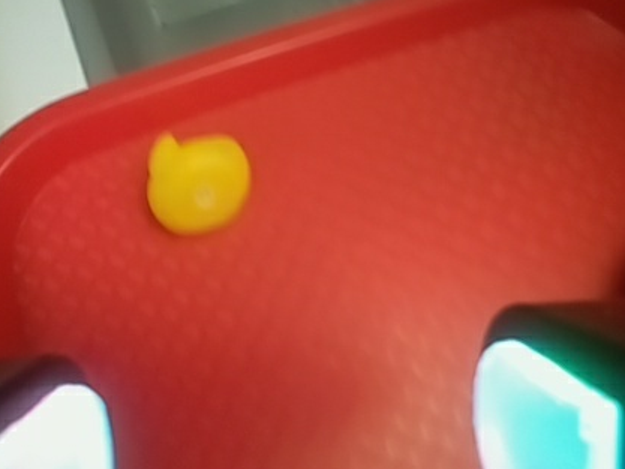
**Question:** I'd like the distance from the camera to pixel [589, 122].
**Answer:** 7.1 inches

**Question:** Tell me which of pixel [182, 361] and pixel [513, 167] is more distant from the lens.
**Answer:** pixel [513, 167]

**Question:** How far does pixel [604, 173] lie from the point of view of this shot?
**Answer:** 6.9 inches

